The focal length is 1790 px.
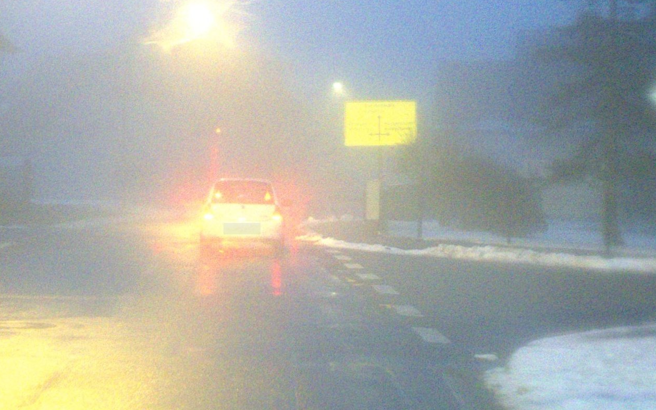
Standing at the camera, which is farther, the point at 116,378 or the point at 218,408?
the point at 116,378

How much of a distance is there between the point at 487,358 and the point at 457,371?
182cm

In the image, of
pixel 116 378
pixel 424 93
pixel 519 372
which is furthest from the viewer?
pixel 424 93

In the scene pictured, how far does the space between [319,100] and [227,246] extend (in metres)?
36.0

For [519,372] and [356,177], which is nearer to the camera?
[519,372]

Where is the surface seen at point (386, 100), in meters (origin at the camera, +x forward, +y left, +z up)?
(68.16, -2.25, 3.97)

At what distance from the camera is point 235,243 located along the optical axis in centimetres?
3263

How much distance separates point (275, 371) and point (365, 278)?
54883 mm

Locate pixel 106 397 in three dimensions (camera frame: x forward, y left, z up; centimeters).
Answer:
(1190, 148, -127)

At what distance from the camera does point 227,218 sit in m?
32.6

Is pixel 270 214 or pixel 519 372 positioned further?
pixel 270 214

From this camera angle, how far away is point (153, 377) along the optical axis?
13.4 m

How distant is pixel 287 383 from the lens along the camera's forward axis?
13.3 meters

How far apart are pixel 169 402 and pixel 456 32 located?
56726mm

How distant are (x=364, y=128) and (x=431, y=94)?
2885 millimetres

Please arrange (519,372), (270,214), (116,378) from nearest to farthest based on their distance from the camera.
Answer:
(116,378), (519,372), (270,214)

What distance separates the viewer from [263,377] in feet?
44.3

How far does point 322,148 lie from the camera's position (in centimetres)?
6840

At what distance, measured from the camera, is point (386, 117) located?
68.2 metres

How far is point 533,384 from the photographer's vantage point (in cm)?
1321

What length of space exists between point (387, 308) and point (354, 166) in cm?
553

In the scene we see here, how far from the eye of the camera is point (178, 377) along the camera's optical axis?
13.3 metres

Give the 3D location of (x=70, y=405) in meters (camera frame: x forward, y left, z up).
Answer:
(11.61, 1.68, -1.30)
